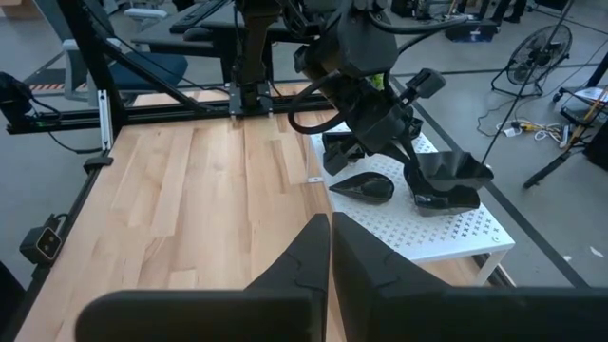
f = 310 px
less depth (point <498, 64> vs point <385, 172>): point <385, 172>
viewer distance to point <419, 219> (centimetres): 42.5
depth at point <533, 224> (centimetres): 173.7
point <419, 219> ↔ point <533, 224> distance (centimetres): 176.6
